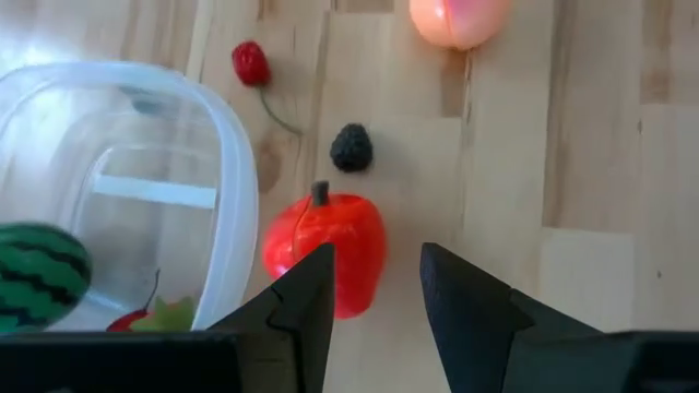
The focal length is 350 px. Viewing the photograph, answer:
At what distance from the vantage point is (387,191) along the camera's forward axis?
19.6cm

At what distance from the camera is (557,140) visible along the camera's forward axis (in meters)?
0.18

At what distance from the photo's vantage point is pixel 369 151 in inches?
7.56

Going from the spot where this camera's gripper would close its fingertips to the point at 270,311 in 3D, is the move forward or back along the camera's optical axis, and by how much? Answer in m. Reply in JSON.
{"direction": "back", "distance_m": 0.045}

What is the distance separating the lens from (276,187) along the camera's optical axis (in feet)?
0.68

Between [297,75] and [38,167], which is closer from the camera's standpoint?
[297,75]

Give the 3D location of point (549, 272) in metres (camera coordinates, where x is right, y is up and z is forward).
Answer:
(0.100, -0.037, 0.177)

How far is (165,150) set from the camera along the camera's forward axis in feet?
0.73

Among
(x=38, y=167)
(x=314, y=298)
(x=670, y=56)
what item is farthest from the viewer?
(x=38, y=167)

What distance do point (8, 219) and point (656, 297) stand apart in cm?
38.8

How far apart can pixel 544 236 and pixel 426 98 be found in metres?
0.10

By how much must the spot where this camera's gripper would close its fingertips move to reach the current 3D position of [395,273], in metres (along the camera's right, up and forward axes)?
(0.013, -0.021, 0.081)

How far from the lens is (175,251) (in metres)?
0.21

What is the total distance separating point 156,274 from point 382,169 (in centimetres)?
15.1

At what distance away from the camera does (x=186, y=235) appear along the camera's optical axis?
21.4 cm

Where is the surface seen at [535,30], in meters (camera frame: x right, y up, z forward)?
(0.100, 0.093, 0.192)

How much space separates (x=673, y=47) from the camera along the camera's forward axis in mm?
179

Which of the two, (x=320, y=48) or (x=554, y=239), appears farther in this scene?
(x=320, y=48)

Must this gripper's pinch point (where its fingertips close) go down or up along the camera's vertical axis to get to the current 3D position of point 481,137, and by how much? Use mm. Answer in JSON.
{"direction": "up", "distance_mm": 53}

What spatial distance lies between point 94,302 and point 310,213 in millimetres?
169

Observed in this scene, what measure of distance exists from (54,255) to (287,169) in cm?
12.7

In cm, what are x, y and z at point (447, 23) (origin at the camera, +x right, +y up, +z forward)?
(4.6, 8.5, 17.0)

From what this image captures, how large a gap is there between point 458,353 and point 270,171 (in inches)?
6.21

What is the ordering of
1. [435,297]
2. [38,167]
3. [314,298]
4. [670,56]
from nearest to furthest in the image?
[314,298]
[435,297]
[670,56]
[38,167]

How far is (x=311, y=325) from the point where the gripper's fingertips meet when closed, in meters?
0.04

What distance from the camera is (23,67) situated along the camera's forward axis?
243 mm
